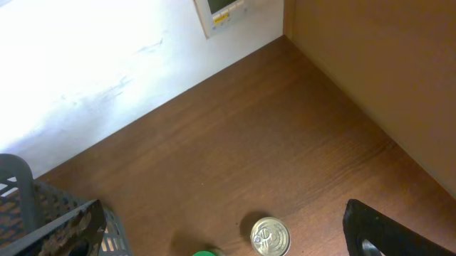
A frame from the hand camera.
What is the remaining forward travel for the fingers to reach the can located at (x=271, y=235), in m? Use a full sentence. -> Projected onto the approach axis, the distance from the fingertips to the can located at (x=271, y=235) comes to 0.246m.
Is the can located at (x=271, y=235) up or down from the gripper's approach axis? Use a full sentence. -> In the gripper's own frame, the vertical direction toward the can located at (x=271, y=235) is down.
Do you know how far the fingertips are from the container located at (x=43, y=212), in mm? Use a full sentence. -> The gap from the gripper tips to the container located at (x=43, y=212) is around 324mm.
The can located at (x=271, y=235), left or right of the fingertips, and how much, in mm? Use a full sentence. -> Centering the tool tip on the can located at (x=271, y=235) calls for a sideways translation of 85mm right.
